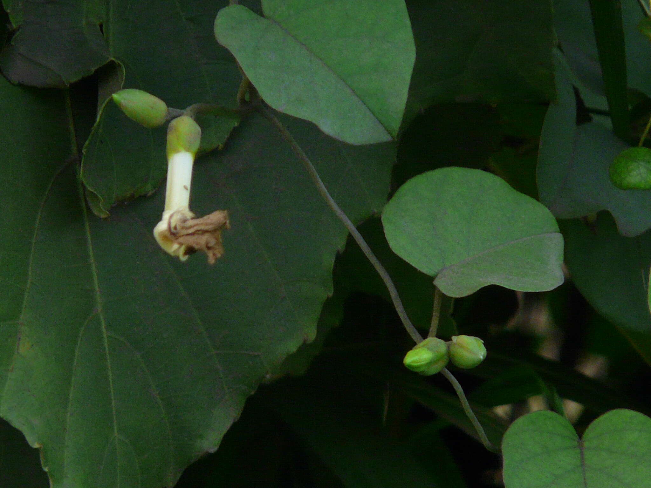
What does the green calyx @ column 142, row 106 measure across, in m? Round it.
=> 0.01 meters
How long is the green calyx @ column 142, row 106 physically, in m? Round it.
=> 0.02 meters
